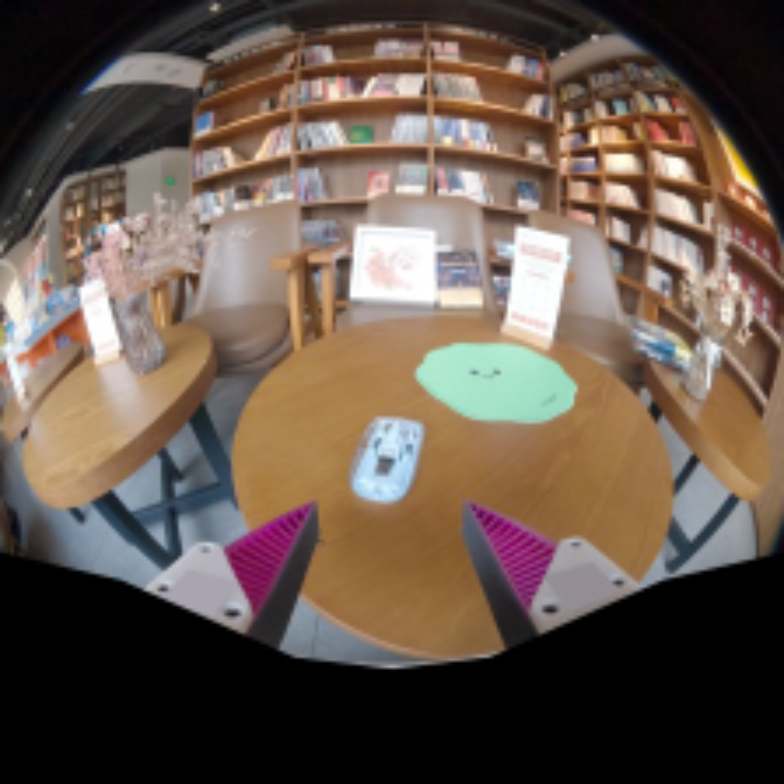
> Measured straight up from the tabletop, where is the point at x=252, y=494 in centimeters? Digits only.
0.0
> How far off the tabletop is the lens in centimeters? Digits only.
23.3
